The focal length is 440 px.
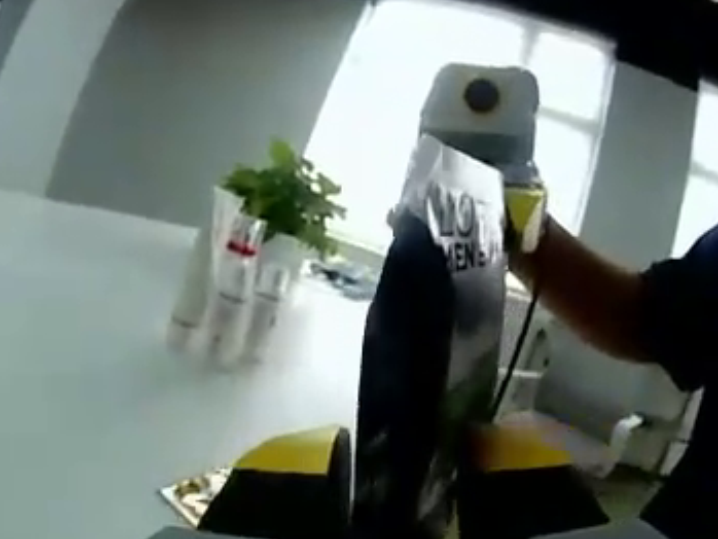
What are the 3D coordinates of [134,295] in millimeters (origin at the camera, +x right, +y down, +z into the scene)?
(-327, 43, 575)

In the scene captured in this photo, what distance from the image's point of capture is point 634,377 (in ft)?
6.079

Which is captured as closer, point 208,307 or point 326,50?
point 208,307

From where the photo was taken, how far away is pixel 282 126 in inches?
102.97

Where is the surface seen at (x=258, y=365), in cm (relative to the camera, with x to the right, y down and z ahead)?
(-12.0, 11.5, 50.2)

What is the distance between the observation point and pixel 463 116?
0.252 metres

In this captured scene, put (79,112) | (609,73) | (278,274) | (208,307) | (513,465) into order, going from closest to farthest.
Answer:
(513,465) → (208,307) → (278,274) → (609,73) → (79,112)

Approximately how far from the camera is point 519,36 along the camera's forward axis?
2.396m

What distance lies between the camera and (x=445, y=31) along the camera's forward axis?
249.9 cm

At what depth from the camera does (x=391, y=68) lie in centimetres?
256.8

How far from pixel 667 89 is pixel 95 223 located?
3107 millimetres

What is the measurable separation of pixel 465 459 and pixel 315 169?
119.8cm

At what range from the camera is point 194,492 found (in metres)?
0.235

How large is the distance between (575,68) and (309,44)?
176.2 cm

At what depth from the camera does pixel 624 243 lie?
2.209 meters

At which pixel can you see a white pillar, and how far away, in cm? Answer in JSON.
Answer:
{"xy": [70, 38], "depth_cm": 205.0}

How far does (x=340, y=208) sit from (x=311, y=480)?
115.9 cm

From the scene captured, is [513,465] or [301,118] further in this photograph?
[301,118]
